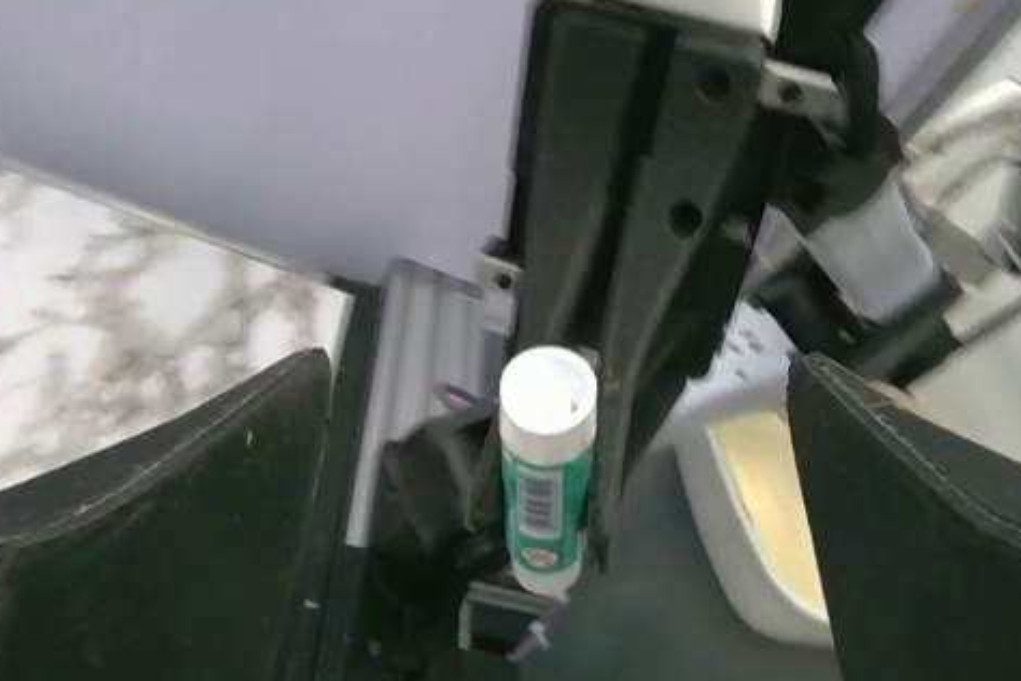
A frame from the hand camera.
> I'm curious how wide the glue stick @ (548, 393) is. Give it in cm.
1.8 cm
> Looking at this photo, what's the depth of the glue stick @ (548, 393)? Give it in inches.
6.4 in
